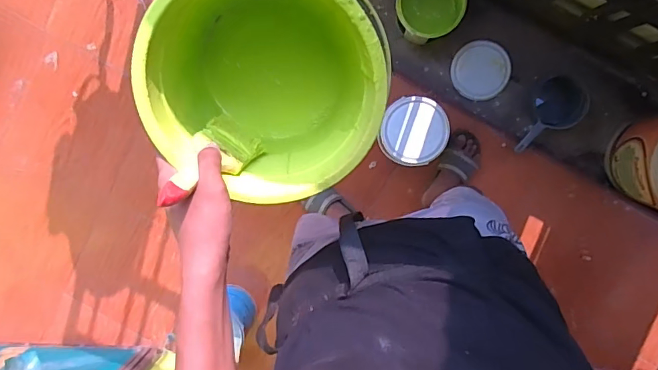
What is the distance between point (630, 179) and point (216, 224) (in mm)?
1339

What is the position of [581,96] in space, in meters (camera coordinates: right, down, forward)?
(0.771, -0.269, 1.394)

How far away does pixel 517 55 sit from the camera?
140.6 centimetres

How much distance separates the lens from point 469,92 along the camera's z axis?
1470 millimetres

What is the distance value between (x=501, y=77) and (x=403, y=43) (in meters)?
0.33

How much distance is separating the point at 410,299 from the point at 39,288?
5.634 feet

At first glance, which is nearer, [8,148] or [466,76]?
[466,76]

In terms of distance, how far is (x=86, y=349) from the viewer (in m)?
1.45

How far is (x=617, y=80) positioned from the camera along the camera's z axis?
135.1 cm

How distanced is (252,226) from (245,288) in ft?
0.72

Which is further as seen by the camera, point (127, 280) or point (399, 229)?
point (127, 280)

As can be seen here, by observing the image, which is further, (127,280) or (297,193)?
(127,280)

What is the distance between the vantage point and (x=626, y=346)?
60.11 inches

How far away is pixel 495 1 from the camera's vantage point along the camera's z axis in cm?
133.6

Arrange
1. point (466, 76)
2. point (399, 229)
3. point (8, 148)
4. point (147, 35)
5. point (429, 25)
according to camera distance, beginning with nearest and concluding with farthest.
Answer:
point (147, 35) → point (399, 229) → point (429, 25) → point (466, 76) → point (8, 148)

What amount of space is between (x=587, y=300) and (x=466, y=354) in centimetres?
140.2

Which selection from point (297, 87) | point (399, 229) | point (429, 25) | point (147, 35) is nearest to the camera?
point (147, 35)

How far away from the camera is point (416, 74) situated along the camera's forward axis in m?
1.49

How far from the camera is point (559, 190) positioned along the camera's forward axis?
1463 mm

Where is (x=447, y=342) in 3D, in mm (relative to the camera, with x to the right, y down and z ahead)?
(93, 124, 360)

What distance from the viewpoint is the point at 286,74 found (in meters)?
0.64

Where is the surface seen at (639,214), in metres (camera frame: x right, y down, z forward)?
(0.993, 0.095, 1.461)

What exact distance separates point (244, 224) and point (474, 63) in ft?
3.06
